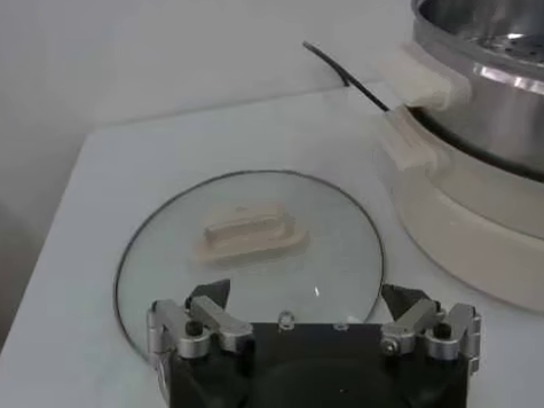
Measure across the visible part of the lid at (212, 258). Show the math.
Actual size ≈ 28.4 cm
Endpoints: (116, 273), (378, 235)
Size in the image = √((378 - 116)² + (273 - 235)²) = 265 px
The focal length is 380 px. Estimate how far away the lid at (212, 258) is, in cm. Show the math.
Distance = focal length · actual size / size in the image = 380 · 28.4 / 265 = 40.7 cm
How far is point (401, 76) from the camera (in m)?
0.288
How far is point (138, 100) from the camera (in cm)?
60.0
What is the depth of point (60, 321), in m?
0.363
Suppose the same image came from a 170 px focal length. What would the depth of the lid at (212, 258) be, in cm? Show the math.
Distance = focal length · actual size / size in the image = 170 · 28.4 / 265 = 18.2 cm
